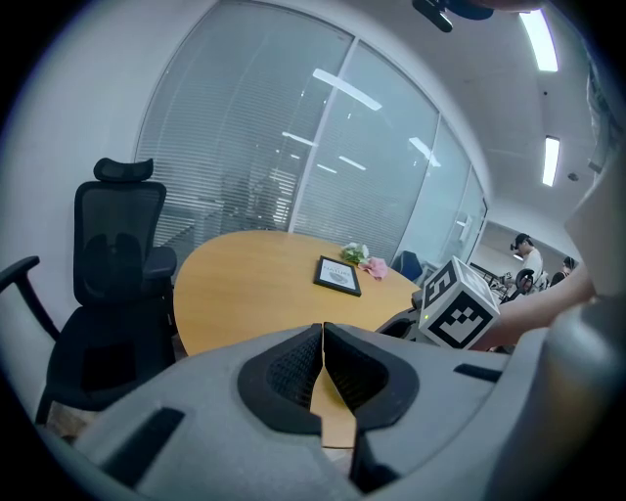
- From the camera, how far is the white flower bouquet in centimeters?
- 70.6 centimeters
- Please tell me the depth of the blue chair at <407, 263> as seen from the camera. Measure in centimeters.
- 135.5 centimeters
